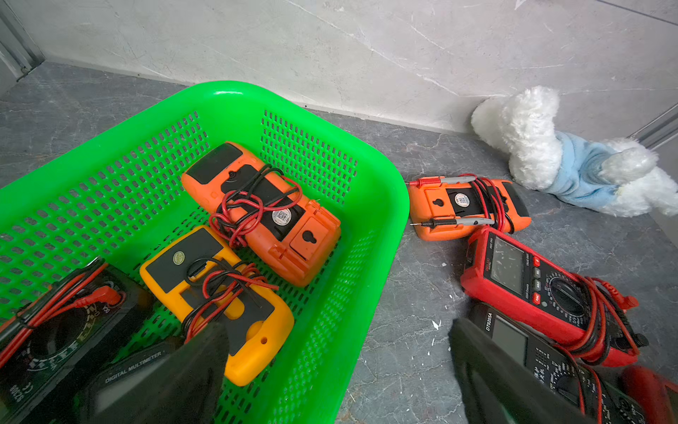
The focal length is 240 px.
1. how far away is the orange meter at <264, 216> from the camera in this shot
About 24.4 centimetres.
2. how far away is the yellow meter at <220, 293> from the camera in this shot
About 20.0 centimetres.
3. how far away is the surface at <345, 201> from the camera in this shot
About 30.0 centimetres.
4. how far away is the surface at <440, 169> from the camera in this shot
About 41.4 centimetres.
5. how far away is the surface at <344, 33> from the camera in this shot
About 37.4 centimetres.
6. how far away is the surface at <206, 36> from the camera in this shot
About 37.9 centimetres.
